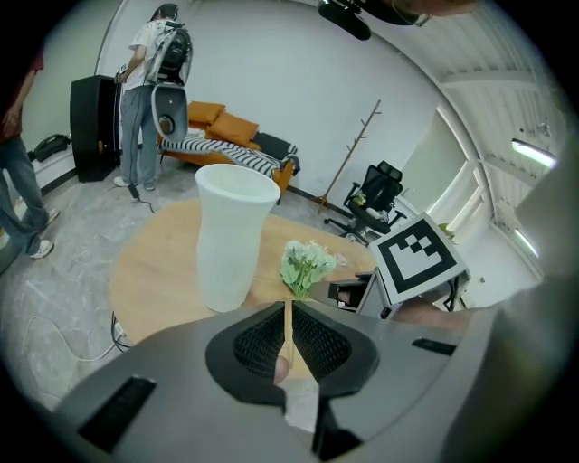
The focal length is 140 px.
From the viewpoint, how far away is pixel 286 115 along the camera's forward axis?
1.457m

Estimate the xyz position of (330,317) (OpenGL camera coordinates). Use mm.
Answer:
(27, -55, -78)

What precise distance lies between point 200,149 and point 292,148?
3.732ft

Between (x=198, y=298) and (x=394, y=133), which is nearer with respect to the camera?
(x=198, y=298)

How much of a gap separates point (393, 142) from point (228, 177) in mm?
2436

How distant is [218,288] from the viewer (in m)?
0.169

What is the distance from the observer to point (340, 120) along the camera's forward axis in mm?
1444

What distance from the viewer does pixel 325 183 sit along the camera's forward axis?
1.989m

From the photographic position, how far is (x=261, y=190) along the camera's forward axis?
14.5 cm

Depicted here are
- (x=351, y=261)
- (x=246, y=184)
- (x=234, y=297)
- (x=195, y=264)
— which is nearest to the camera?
(x=246, y=184)

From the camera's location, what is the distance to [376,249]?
120mm

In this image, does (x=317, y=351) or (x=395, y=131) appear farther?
(x=395, y=131)

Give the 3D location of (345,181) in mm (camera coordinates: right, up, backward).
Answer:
(853, 789, -1931)

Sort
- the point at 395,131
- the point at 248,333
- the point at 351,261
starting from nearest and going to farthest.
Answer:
the point at 248,333, the point at 351,261, the point at 395,131

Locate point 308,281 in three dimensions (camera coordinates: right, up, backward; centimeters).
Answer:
(4.6, -11.3, -30.4)

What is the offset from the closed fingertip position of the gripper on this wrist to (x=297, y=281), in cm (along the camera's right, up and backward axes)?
(1.1, -6.0, -19.7)

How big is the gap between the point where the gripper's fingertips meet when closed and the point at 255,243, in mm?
74

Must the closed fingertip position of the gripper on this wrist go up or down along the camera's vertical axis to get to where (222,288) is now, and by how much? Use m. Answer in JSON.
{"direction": "down", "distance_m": 0.021}

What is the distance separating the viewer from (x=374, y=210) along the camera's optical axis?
1.370 metres

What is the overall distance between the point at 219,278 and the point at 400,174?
2.103 m

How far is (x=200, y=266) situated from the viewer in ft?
0.518

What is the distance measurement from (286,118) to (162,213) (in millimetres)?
1882

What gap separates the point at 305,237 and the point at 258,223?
0.402 metres

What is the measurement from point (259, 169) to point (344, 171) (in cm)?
127.2

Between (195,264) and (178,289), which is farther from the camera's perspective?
(195,264)

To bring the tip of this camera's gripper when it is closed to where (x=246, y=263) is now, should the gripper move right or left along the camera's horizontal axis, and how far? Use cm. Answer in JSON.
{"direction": "left", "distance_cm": 5.9}

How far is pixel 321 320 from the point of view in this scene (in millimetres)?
76
